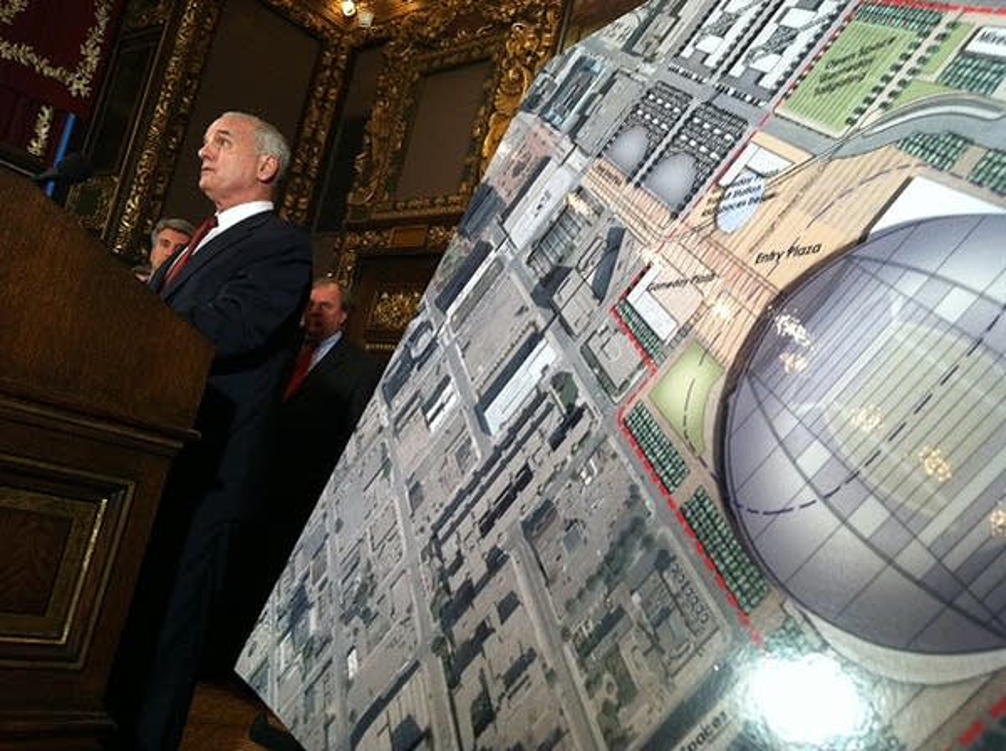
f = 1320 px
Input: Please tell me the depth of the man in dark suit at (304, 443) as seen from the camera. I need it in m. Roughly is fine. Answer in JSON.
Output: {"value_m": 4.8}
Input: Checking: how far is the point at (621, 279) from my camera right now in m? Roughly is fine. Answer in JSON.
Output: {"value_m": 2.2}
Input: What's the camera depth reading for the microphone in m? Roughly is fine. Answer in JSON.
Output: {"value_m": 2.9}
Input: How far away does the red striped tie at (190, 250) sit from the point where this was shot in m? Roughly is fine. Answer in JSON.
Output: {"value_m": 3.5}
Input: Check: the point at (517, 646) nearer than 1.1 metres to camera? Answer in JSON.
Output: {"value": false}
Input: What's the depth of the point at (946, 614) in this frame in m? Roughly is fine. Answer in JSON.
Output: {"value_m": 1.8}
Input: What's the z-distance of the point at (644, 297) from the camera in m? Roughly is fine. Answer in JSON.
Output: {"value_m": 2.2}
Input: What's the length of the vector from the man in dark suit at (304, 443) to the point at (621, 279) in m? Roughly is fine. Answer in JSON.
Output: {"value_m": 2.7}
